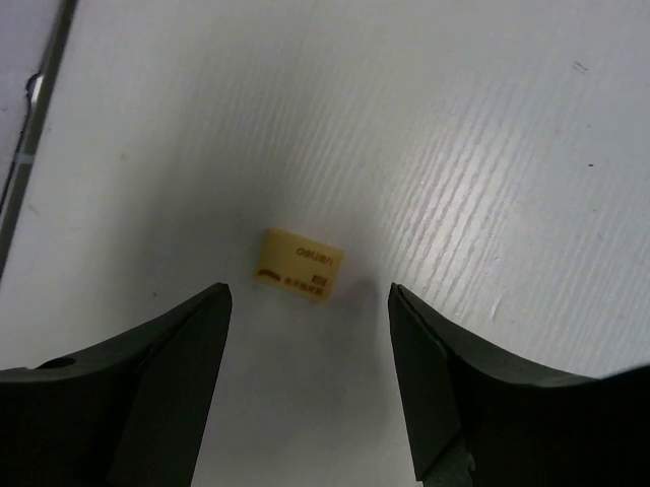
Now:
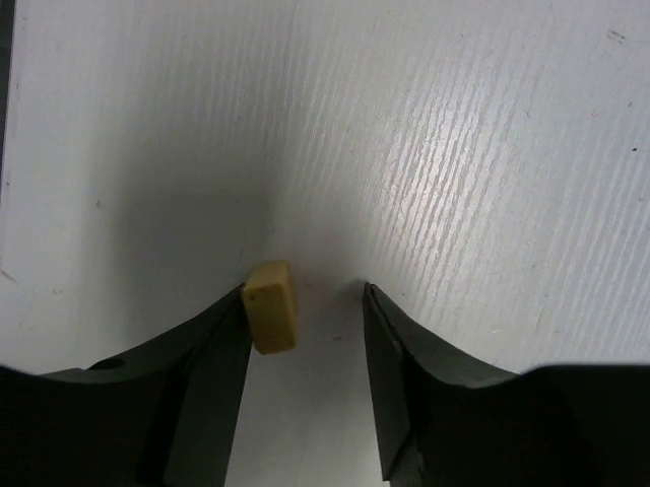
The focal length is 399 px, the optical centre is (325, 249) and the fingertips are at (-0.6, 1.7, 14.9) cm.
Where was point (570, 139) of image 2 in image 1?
[536, 152]
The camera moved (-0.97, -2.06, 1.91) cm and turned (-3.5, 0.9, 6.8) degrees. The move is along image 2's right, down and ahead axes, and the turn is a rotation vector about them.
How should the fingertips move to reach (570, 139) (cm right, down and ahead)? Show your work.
In image 1: (536, 152)
Lens distortion: small
Without the rotation = (536, 152) rotated by (3.5, -0.9, -6.8) degrees = (517, 102)
Disparity in x = 517 - 570 = -53 px
Pixels from centre = 517 - 325 = 192 px
Depth = (focal length * move right - pixels from centre * move ahead) / disparity = (399 * (-0.97) - 192 * 1.91) / (-53) = (-387.03 - 366.72) / (-53) = -753.75 / (-53) = 14.2 cm
Right of the camera = (x - centre x) * depth / focal length = (570 - 325) * 14.2 / 399 = 8.7 cm
Down from the camera = (y - centre y) * depth / focal length = (139 - 249) * 14.2 / 399 = -3.9 cm
Offset = (right, down, depth) - fingertips = (8.7, -3.9, 14.2) - (-0.6, 1.7, 14.9) = (9.3, -5.6, -0.7) cm
Between the fingers? no
